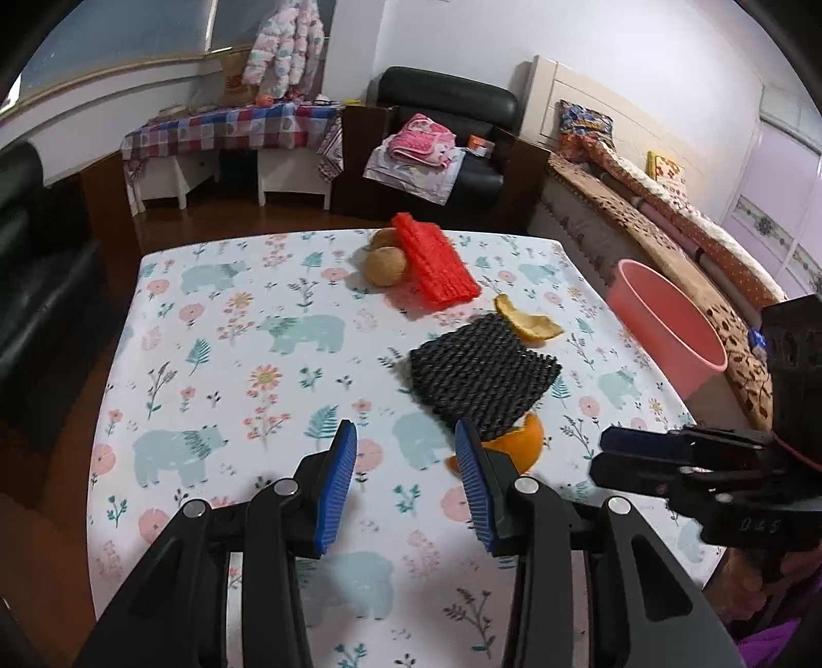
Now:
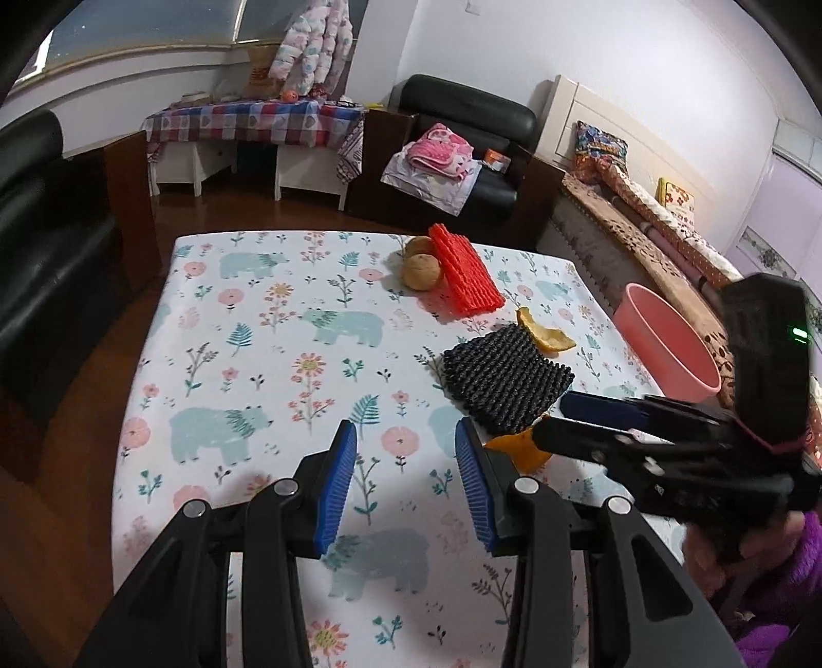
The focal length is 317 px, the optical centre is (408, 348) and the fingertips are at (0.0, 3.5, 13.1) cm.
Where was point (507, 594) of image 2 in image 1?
[486, 617]
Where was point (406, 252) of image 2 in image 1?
[373, 246]
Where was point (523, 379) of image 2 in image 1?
[502, 376]
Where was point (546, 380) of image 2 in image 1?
[529, 374]
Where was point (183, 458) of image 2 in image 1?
[146, 482]
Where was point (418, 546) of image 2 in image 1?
[382, 570]
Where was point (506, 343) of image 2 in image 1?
[481, 336]
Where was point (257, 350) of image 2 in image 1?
[215, 366]
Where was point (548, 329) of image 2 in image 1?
[533, 316]
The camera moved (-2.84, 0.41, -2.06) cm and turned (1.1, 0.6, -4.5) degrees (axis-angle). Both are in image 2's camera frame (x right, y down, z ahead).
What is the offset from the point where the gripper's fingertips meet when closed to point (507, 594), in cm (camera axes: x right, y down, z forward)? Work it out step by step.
Match in image 1: (486, 617)
Lens distortion: too large to triangulate
Depth: about 13.2 cm
Right of the camera: about 5.6 cm
Down from the camera: about 13.9 cm
Offset = (right, down, depth) - fingertips = (5.6, 13.9, 13.2) - (0.0, 3.5, 13.1) = (5.6, 10.4, 0.1) cm
Would the fingertips close on that exact spot? no
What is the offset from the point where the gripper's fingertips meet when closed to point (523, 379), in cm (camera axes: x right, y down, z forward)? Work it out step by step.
Match in image 1: (502, 376)
Lens distortion: too large to triangulate
Depth: about 23.5 cm
Right of the camera: about 9.0 cm
Down from the camera: about 2.4 cm
Offset = (right, down, depth) - fingertips = (9.0, 2.4, 23.5) - (0.0, 3.5, 13.1) = (9.0, -1.1, 10.4) cm
Would the fingertips close on that exact spot? no
